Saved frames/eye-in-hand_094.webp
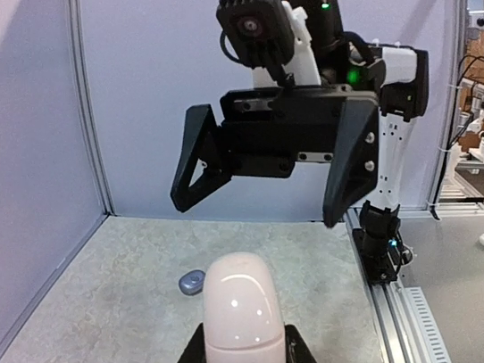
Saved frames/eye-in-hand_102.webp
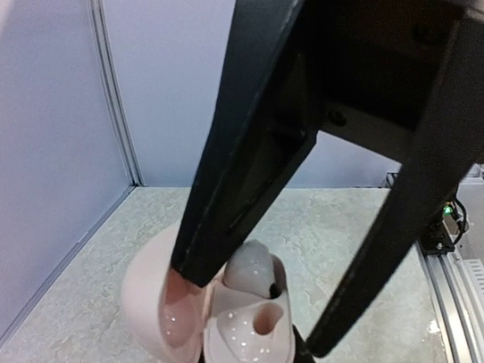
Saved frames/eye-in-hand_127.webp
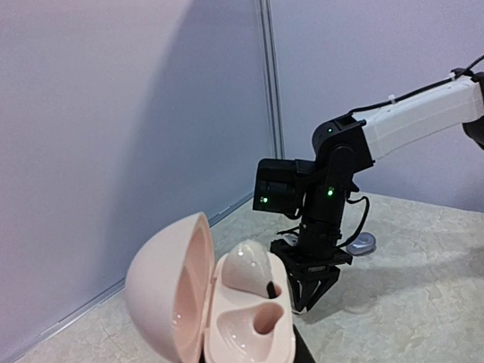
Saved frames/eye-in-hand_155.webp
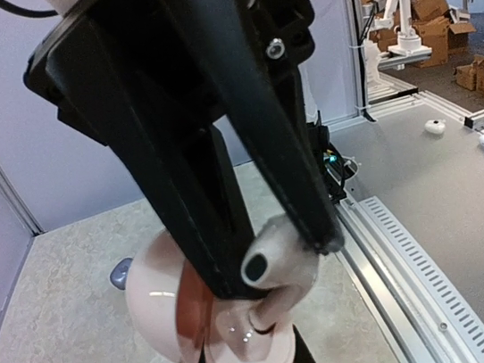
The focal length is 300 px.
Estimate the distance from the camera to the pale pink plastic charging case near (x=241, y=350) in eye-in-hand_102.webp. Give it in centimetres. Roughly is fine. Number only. 6
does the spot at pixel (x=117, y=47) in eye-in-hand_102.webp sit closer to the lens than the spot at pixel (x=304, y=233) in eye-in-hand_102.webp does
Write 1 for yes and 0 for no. 0
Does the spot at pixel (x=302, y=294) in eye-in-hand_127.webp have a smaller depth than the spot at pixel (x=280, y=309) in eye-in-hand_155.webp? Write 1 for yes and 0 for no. 0
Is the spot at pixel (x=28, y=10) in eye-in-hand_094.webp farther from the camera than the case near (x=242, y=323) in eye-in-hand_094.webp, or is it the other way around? spot at pixel (x=28, y=10) in eye-in-hand_094.webp
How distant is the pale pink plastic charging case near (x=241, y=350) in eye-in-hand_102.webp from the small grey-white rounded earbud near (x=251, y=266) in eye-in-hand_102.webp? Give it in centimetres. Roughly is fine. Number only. 2
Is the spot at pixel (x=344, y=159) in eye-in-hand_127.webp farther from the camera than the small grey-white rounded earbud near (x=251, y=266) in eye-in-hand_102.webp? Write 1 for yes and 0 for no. 1
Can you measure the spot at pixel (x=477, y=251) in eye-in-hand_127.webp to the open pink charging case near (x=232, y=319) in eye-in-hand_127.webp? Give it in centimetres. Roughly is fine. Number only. 64
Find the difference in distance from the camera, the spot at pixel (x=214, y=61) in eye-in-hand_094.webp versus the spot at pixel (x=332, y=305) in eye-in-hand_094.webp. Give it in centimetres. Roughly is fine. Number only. 18
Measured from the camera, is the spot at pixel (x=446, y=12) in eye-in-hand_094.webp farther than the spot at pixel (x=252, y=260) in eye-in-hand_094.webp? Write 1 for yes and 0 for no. 1
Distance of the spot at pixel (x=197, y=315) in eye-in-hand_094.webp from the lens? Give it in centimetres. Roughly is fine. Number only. 54
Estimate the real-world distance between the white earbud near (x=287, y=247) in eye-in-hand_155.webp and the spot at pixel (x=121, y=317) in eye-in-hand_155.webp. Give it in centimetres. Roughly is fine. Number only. 50
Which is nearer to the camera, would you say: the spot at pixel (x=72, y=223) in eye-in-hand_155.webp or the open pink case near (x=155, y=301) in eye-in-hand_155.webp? open pink case near (x=155, y=301) in eye-in-hand_155.webp
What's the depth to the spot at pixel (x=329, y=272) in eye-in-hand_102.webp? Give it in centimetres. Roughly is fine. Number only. 49
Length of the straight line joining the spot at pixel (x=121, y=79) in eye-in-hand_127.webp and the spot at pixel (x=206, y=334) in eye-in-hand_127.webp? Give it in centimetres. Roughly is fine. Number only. 55
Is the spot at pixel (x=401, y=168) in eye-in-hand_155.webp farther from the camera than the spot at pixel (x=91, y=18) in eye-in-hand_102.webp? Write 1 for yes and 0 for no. 0
